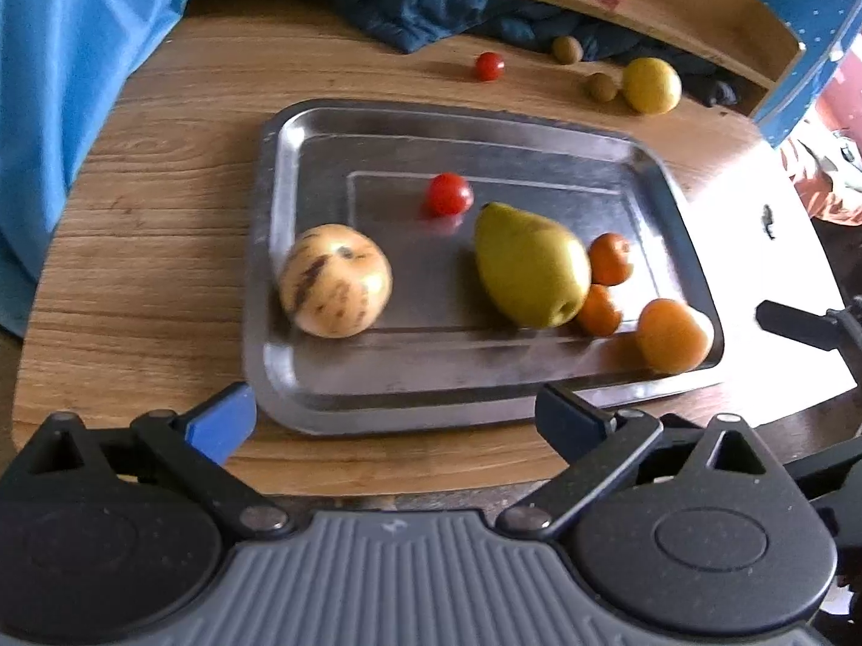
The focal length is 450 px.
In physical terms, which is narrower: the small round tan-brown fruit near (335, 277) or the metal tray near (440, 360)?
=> small round tan-brown fruit
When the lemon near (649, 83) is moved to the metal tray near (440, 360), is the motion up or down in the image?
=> down
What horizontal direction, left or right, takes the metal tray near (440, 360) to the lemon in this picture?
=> right
